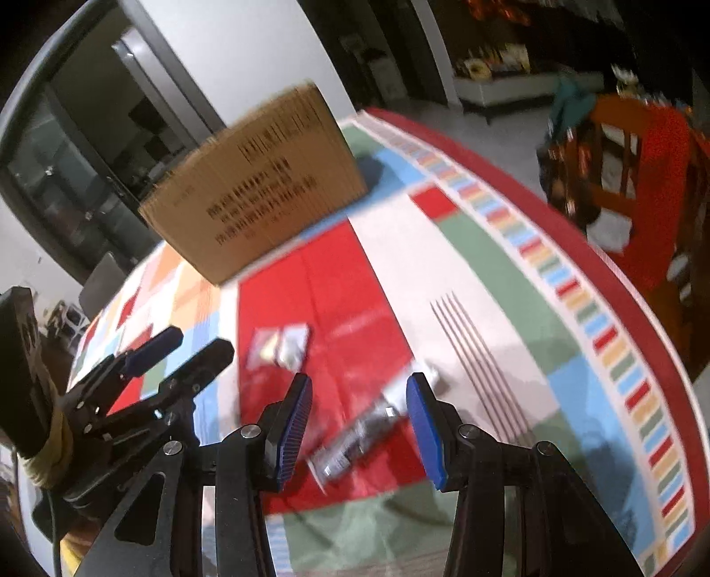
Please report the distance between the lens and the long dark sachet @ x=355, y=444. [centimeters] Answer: 15.2 centimeters
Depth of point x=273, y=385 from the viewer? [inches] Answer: 8.6 inches
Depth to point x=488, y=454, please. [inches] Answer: 2.6 inches
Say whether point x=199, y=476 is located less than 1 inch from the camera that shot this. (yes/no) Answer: No
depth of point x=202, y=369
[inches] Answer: 5.1 inches
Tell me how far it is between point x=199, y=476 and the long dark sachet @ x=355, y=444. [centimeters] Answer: 10.5 centimeters
